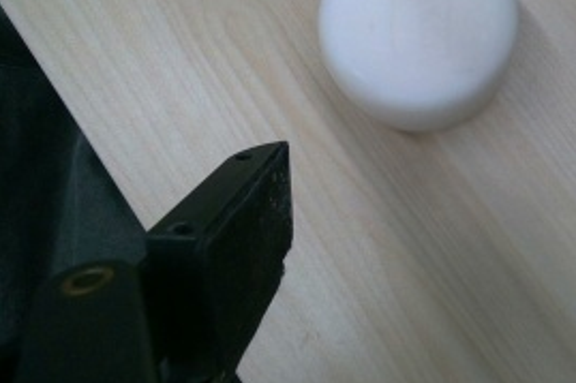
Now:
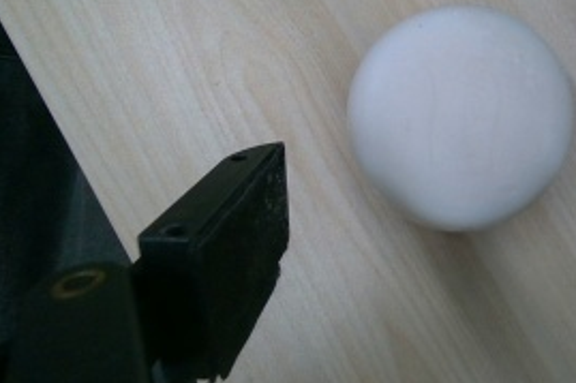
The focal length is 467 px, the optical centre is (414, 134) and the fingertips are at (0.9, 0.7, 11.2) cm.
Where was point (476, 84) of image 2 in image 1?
out of view
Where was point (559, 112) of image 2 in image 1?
[502, 5]
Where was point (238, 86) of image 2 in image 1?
[220, 35]
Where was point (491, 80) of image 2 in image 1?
out of view
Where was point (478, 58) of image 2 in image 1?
out of view
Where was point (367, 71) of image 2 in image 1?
out of view
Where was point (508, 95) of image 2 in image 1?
out of view
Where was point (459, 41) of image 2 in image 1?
out of view
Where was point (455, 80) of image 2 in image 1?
out of view
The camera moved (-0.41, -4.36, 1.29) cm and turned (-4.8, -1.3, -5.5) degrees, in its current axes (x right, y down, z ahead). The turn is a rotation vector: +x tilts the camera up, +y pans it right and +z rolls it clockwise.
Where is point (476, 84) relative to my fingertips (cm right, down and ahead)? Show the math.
Same point in image 1: out of view, so can't triangulate
Depth ≈ 12.9 cm
Right of the camera = (x - centre x) × depth / focal length = (476 - 414) × 12.9 / 467 = 1.7 cm
Down from the camera = (y - centre y) × depth / focal length = (84 - 134) × 12.9 / 467 = -1.4 cm
Offset = (right, down, depth) - fingertips = (1.7, -1.4, 12.9) - (0.9, 0.7, 11.2) = (0.8, -2.1, 1.7) cm
Would closing now pinch that exact spot? no
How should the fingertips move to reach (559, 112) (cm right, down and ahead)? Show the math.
Same point in image 1: (502, 5)
Lens distortion: small
Without the rotation = (502, 5) rotated by (4.8, 1.3, 5.5) degrees = (530, -29)
Shift in y = -29 - 112 = -141 px
Pixels from centre = -29 - 134 = -163 px
Depth = (focal length × move down - pixels from centre × move ahead) / shift = (467 × (-4.36) - (-163) × 1.29) / (-141) = (-2036.12 - (-210.27)) / (-141) = -1825.85 / (-141) = 12.9 cm
Right of the camera = (x - centre x) × depth / focal length = (559 - 414) × 12.9 / 467 = 4.0 cm
Down from the camera = (y - centre y) × depth / focal length = (112 - 134) × 12.9 / 467 = -0.6 cm
Offset = (right, down, depth) - fingertips = (4.0, -0.6, 12.9) - (0.9, 0.7, 11.2) = (3.1, -1.3, 1.7) cm
Would closing now pinch that exact spot? no
